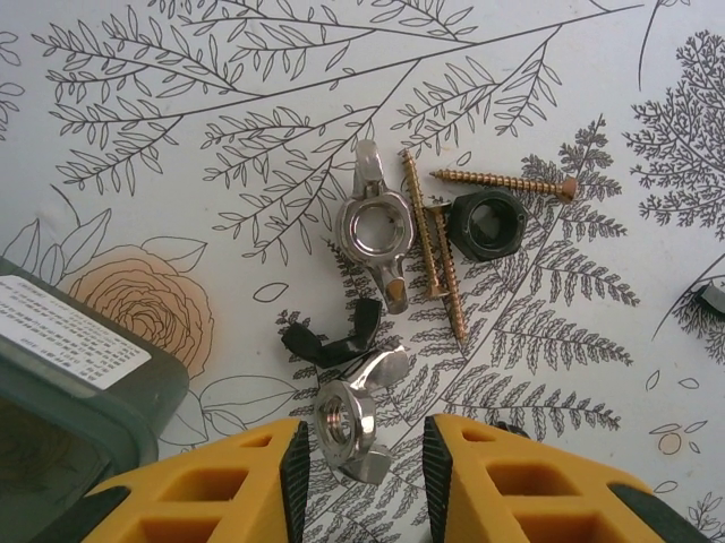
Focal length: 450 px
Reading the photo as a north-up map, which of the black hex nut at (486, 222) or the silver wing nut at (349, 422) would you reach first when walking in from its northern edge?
The black hex nut.
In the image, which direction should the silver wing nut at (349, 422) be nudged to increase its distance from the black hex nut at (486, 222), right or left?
Left.
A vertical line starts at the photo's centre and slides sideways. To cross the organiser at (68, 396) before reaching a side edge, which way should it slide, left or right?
Left.
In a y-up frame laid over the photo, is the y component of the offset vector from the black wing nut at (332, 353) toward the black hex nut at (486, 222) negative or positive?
Positive.
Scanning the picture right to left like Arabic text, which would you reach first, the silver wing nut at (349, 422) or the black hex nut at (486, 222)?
The black hex nut.
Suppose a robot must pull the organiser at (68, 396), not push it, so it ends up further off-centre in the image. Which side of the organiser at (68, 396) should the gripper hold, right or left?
Left.
